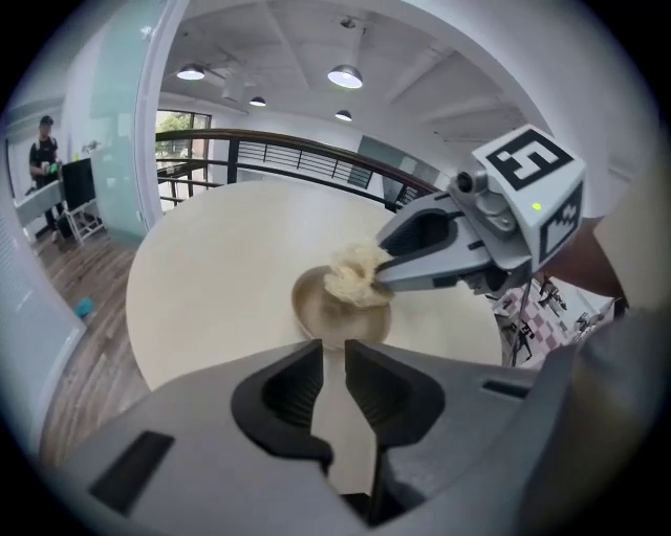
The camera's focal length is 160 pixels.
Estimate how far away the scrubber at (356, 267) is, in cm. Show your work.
Physical span ≈ 5.7 cm
Edge pixels: (356, 243), (358, 307)
Apparent span = √((358 - 356)² + (307 - 243)²) = 64 px
Distance from the camera = focal length · physical span / apparent span = 160 · 5.7 / 64 = 14.2 cm
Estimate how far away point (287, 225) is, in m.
0.369
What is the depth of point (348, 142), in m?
5.190
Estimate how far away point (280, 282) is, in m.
0.232
